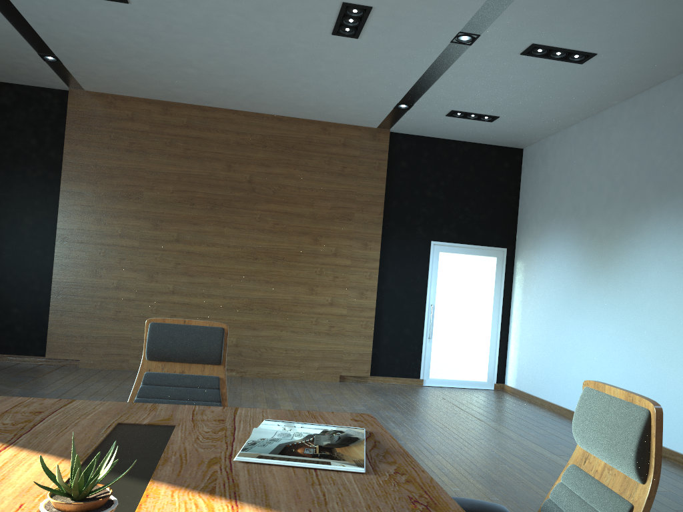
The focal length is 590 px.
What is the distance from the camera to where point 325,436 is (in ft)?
6.53

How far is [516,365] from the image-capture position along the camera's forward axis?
28.5 feet

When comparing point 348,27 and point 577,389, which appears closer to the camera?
point 348,27

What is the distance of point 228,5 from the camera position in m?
5.13

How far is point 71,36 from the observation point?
611 centimetres

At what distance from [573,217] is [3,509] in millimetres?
7357

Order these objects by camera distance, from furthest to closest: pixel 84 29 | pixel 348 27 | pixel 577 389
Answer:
pixel 577 389, pixel 84 29, pixel 348 27

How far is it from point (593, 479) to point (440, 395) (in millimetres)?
6570

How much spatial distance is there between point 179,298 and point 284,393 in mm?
2106

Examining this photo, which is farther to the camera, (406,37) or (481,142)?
(481,142)

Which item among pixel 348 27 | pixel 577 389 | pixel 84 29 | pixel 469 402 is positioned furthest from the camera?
pixel 469 402

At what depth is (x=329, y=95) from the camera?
732 cm

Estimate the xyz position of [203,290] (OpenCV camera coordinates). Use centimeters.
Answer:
(-191, 10, 819)

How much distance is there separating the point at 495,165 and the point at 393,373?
3.52 metres

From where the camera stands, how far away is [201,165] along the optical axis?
8178 mm

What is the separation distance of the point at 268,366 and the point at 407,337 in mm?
2093

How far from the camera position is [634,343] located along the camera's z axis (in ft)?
20.1

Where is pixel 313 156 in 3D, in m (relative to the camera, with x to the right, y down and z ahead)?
(-0.40, -1.81, 8.44)

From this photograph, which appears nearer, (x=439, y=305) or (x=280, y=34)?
(x=280, y=34)

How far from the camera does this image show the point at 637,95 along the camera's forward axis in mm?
6425

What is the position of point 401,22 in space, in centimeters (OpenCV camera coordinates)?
(52, -229, 519)

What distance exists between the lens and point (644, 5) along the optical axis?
4561mm

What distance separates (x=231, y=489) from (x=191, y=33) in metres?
5.34
